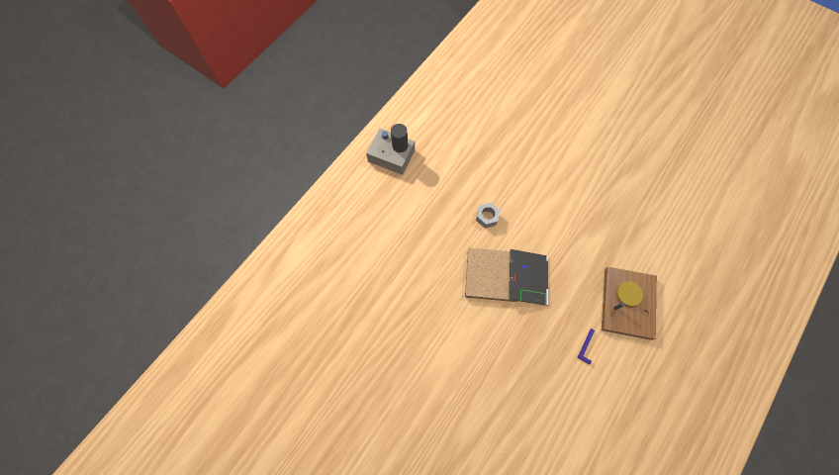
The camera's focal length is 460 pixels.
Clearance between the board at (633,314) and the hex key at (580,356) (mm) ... 13mm
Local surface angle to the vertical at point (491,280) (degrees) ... 90°
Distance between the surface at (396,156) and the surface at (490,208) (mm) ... 201mm
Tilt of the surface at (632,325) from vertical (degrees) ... 90°
